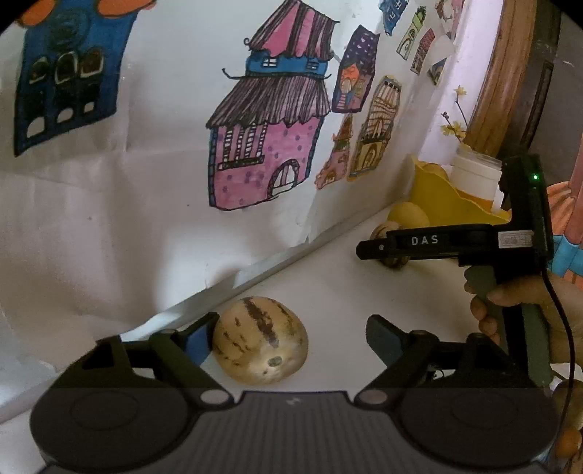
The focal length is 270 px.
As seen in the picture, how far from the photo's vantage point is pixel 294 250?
239 mm

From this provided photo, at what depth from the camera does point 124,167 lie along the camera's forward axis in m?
0.077

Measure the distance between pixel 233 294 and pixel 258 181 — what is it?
0.286 feet

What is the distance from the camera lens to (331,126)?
0.157 meters

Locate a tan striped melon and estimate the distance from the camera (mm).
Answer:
(259, 344), 117 mm

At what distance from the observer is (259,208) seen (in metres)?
0.147

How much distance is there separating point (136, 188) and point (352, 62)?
14.3cm

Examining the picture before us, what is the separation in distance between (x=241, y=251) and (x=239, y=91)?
0.085 metres

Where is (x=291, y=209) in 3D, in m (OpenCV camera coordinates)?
(-0.001, -0.028, 0.171)

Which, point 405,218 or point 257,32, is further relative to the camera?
point 405,218

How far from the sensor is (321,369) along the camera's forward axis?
0.529 feet

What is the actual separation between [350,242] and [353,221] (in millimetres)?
30

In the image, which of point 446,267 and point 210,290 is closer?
point 210,290

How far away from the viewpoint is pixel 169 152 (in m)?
0.089

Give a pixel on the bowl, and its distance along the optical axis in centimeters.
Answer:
[447, 204], 31.5 centimeters

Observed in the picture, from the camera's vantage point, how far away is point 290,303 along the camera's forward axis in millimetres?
200

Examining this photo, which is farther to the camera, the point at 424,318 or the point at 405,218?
the point at 405,218

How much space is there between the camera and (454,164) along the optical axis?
0.334 meters

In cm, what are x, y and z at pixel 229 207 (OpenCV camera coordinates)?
(-3.1, -2.2, 12.9)
